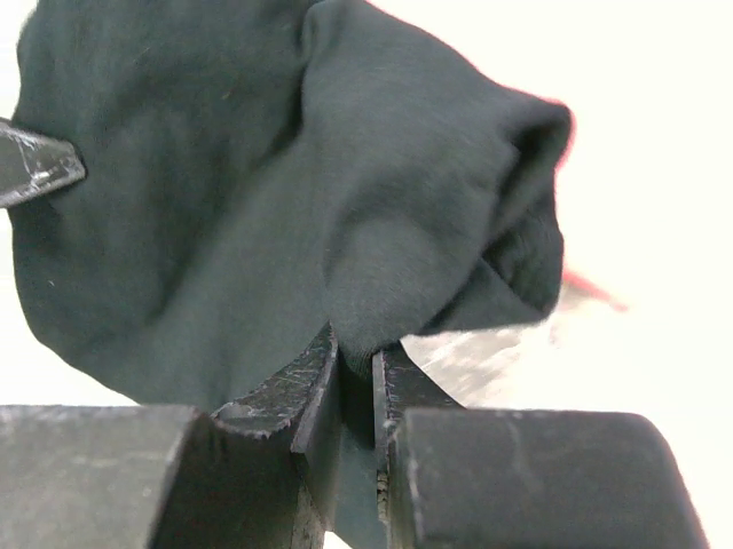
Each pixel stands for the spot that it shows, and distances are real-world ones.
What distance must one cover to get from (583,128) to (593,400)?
0.19m

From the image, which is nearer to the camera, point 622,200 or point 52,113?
point 52,113

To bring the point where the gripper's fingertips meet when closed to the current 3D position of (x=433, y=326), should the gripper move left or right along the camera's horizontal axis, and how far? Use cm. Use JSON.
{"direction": "right", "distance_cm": 2.2}

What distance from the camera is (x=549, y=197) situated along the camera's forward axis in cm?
13.2

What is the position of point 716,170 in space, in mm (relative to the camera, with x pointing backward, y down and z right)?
(-265, -60, 203)

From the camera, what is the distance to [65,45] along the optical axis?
0.567 ft

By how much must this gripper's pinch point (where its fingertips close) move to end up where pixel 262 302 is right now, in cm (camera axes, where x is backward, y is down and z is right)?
(-2.8, -0.7, -3.9)

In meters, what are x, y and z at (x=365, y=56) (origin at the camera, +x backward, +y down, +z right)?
(-0.144, -0.070, -0.003)

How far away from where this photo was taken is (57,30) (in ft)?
0.56

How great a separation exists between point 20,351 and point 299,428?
0.47 meters

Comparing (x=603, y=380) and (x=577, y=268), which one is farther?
(x=603, y=380)

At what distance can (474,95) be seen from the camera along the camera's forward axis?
129 millimetres

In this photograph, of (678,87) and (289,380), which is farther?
(678,87)

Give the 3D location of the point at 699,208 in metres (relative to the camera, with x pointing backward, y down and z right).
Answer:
(-0.269, -0.038, 0.195)

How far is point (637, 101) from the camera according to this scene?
0.27m

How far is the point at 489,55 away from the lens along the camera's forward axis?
287 millimetres

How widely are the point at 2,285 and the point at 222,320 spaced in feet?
1.18

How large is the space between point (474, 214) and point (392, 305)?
3.5 centimetres

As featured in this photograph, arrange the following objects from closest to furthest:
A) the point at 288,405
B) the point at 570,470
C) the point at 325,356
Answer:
the point at 570,470 < the point at 288,405 < the point at 325,356

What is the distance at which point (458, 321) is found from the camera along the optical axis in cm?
13.4

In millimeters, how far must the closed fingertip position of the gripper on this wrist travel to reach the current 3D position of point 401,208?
44

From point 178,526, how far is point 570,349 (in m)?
0.34

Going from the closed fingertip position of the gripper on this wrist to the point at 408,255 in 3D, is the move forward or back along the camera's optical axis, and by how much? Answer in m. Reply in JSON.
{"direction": "back", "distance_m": 0.026}

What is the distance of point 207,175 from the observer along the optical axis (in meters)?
0.19

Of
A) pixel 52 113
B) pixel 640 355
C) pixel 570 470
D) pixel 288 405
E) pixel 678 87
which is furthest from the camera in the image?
pixel 640 355

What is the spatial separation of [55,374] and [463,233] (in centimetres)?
42.4

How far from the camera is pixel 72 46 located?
0.565 ft
